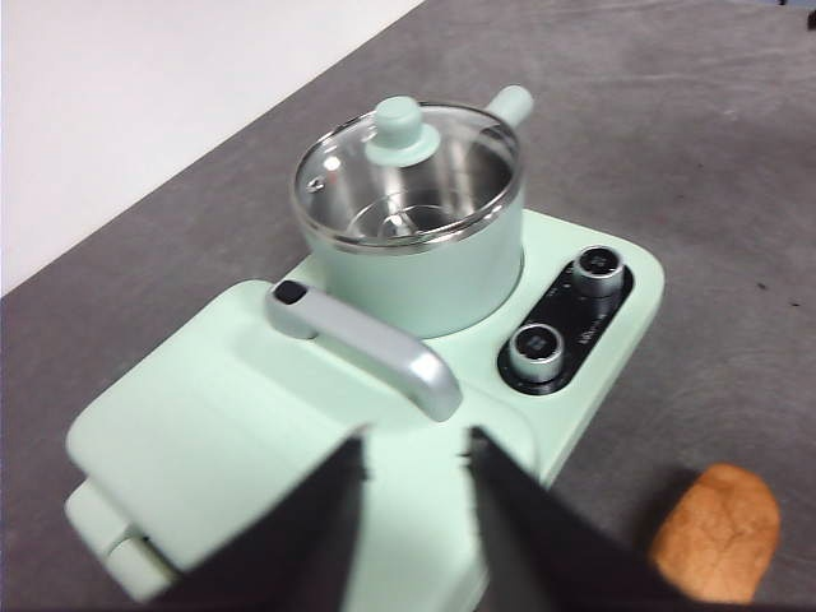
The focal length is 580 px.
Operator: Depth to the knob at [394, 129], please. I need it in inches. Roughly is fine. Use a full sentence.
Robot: From the lens, the knob at [394, 129] is about 14 inches away.
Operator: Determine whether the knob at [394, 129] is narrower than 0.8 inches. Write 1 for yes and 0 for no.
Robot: 0
